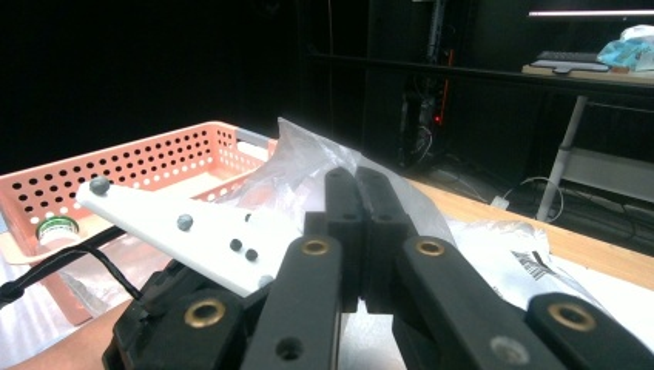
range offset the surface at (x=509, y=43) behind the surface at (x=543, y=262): 137 cm
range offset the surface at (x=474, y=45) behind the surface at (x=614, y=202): 37 cm
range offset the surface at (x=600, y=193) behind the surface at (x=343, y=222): 139 cm
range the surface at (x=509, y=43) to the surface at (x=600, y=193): 84 cm
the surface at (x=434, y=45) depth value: 190 cm
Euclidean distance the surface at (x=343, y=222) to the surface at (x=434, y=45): 208 cm
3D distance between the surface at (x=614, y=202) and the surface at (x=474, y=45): 103 cm
